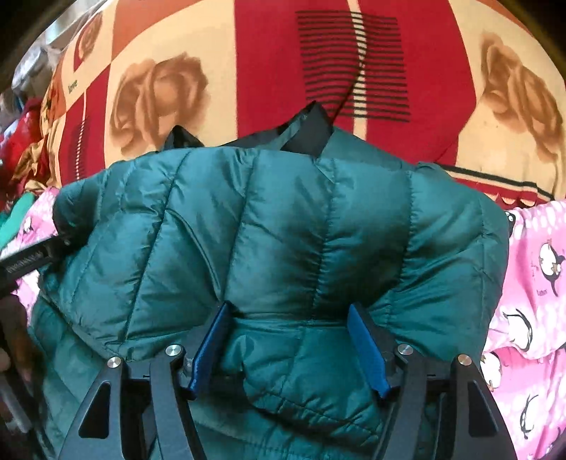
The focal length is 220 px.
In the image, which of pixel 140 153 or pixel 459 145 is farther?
pixel 140 153

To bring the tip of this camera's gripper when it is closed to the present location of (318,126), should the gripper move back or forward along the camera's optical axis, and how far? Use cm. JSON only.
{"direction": "forward", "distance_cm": 2.7}

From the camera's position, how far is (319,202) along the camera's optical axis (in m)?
0.11

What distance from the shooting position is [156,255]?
112 mm

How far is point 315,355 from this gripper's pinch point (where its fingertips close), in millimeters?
36

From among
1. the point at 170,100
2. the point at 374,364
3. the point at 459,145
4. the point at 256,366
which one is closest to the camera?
the point at 374,364

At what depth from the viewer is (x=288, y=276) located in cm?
10.6

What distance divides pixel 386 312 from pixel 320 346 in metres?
0.04

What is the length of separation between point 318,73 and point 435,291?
0.20 m

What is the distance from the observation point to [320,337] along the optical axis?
106 millimetres

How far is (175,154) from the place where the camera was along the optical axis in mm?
127

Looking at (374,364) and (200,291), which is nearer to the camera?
(374,364)

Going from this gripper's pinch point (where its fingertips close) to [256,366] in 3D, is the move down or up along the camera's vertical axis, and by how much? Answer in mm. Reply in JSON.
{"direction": "down", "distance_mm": 18}

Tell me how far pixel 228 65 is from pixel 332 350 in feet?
0.87

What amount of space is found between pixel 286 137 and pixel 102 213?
16.8 cm

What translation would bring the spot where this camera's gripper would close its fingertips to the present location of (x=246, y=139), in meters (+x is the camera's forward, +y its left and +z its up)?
(0.058, 0.037, 0.141)

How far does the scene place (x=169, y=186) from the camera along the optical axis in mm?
120

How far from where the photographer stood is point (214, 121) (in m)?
0.20

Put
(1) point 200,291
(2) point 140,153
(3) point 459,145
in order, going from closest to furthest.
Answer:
(1) point 200,291 → (3) point 459,145 → (2) point 140,153

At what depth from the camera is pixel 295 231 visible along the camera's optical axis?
0.11 metres

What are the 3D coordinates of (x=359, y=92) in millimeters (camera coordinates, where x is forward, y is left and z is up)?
(156, -70, 146)

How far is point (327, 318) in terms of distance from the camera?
0.11 meters

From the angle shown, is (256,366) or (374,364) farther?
(256,366)

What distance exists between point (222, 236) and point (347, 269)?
0.07 m

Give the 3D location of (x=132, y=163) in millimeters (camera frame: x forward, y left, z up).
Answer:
(137, 122, 71)

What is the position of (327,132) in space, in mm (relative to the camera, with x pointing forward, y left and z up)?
(156, -34, 94)

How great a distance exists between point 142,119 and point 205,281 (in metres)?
0.26
